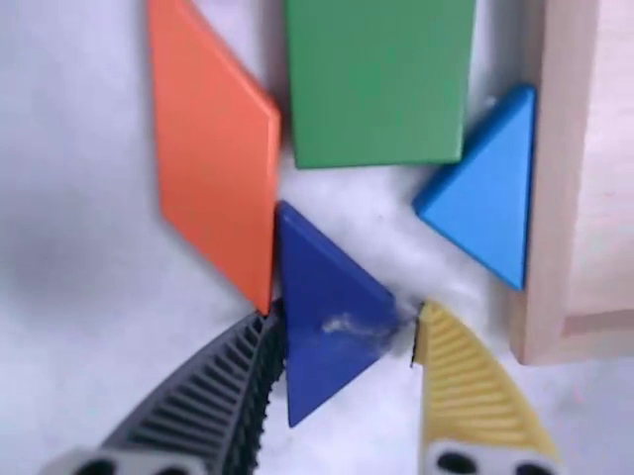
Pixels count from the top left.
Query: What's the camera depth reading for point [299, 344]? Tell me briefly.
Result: It's 0.115 metres away.
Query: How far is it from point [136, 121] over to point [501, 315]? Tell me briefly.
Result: Around 0.104 metres, point to point.
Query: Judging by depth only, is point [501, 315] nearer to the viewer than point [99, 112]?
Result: no
